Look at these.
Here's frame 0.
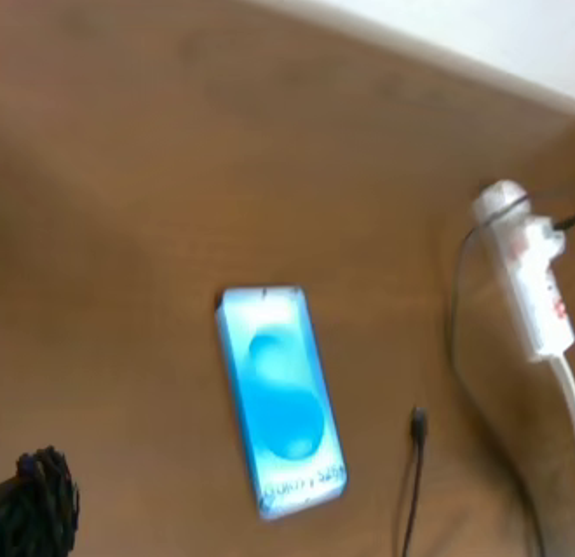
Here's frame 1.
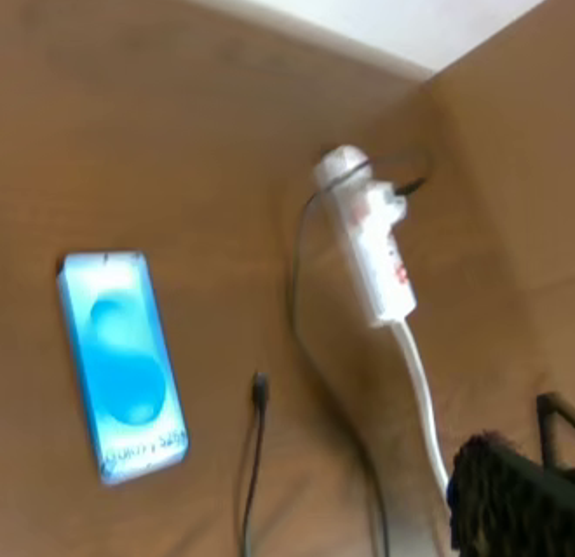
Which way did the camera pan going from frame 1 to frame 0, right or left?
left
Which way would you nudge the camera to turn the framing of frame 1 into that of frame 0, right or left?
left
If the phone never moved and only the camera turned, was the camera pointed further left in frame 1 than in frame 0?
no
